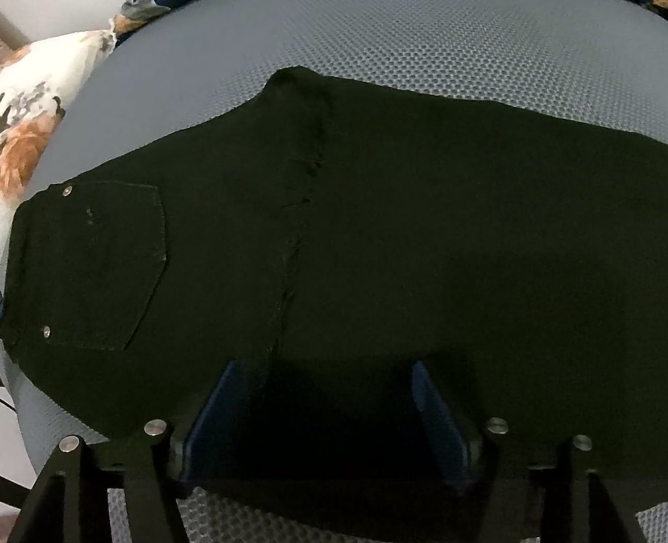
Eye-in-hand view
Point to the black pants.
(x=378, y=250)
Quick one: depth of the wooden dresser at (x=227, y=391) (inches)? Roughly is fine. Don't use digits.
Wooden dresser not found.
